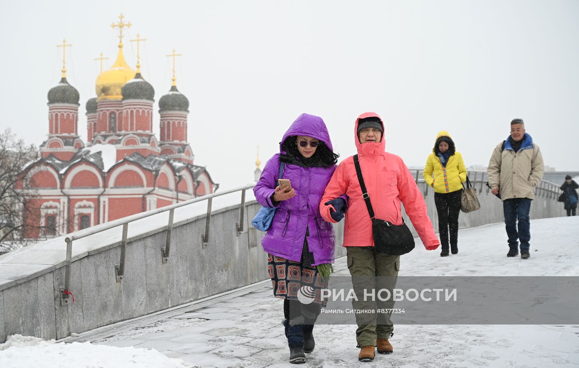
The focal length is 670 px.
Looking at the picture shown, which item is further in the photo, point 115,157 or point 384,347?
point 115,157

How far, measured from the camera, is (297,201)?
14.4ft

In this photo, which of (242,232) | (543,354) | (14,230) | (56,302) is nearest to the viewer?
(543,354)

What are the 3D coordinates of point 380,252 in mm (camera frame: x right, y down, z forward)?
(577, 433, 4258)

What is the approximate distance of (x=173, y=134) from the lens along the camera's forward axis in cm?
6206

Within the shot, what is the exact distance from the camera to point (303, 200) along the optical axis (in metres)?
4.38

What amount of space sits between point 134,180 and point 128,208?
2300mm

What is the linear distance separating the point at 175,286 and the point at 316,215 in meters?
3.23

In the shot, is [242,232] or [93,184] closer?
[242,232]

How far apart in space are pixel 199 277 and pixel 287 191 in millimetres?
3583

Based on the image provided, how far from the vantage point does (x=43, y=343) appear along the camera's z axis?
4844mm

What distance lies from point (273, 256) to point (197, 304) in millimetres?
3004

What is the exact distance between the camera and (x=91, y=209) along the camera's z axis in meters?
54.1

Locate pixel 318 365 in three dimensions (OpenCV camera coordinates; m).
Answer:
(0.18, 1.14, 4.21)

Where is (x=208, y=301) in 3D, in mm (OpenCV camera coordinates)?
(-884, 1280, 7281)

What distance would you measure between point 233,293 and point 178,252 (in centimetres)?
93

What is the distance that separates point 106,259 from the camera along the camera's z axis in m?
6.24

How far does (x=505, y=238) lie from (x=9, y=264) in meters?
7.88

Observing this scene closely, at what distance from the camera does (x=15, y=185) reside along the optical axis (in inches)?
1629

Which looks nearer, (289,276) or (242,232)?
(289,276)

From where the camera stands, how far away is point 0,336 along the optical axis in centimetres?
514

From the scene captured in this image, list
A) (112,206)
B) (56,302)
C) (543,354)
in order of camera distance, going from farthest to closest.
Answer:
(112,206)
(56,302)
(543,354)

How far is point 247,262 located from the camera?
8391 millimetres
